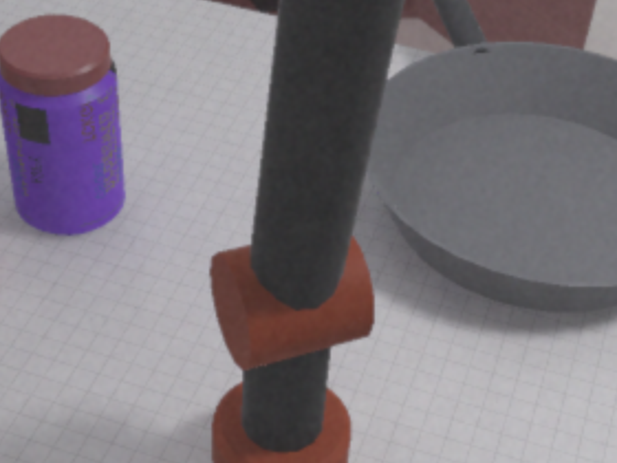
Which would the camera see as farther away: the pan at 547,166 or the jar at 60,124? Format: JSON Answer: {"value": "pan"}
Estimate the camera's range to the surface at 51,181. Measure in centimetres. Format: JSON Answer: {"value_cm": 69.6}
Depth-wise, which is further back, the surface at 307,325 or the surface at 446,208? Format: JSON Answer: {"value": "surface at 446,208"}
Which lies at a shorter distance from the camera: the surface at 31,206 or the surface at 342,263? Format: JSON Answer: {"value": "surface at 342,263"}
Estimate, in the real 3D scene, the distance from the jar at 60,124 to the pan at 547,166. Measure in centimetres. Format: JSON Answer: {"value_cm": 32.7}
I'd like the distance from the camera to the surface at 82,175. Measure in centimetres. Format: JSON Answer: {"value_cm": 69.8}
